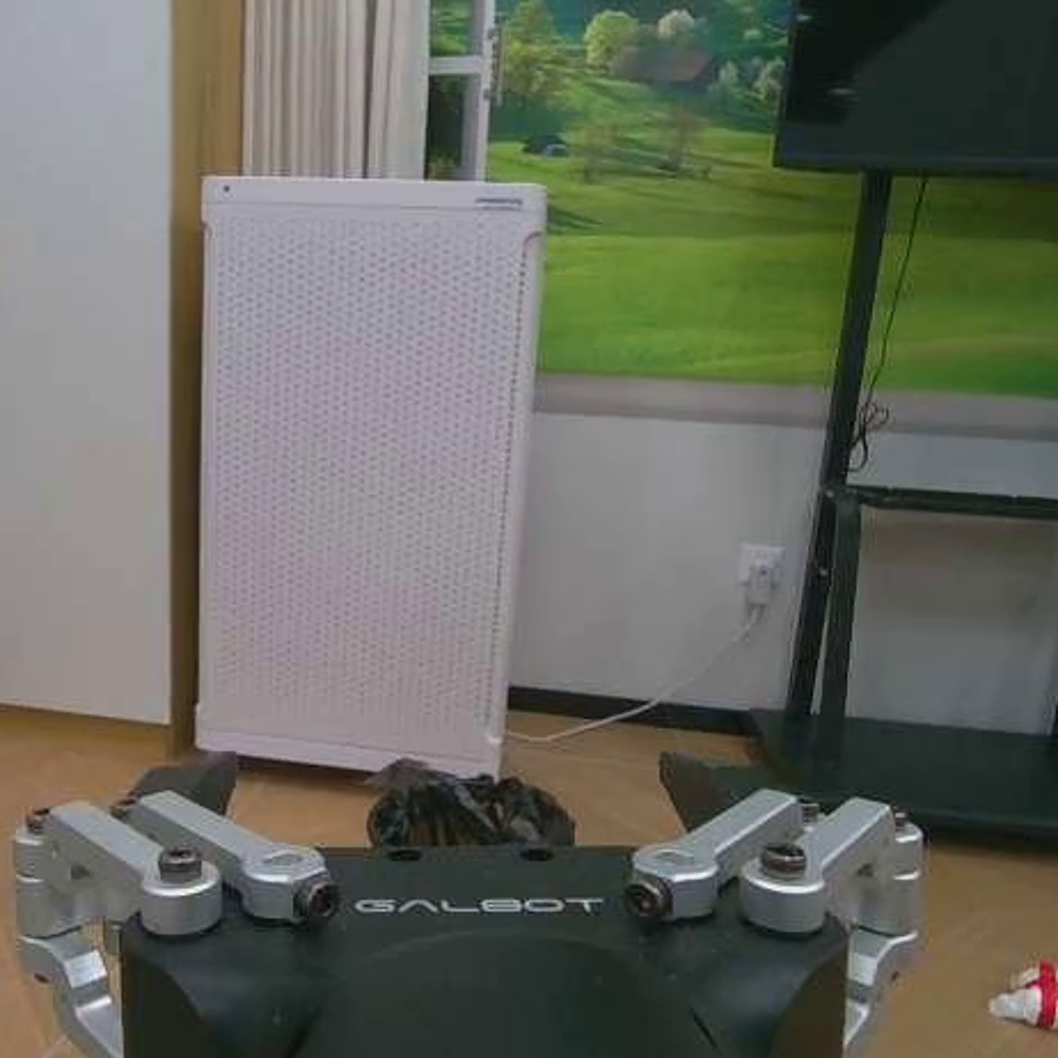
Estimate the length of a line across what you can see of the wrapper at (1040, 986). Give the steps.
True span ≈ 8.7 cm
Edge pixels: (1030, 1025), (1047, 961)
Apparent span = √((1047 - 1030)² + (1025 - 961)²) = 66 px
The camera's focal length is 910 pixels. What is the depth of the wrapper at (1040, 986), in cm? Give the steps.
Distance from the camera = focal length × true span / apparent span = 910 × 8.7 / 66 = 120.0 cm
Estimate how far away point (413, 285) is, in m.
1.436
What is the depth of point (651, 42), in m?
1.756
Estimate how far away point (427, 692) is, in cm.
156.5
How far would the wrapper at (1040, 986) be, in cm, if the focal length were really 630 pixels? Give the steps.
Distance from the camera = focal length × true span / apparent span = 630 × 8.7 / 66 = 83.0 cm
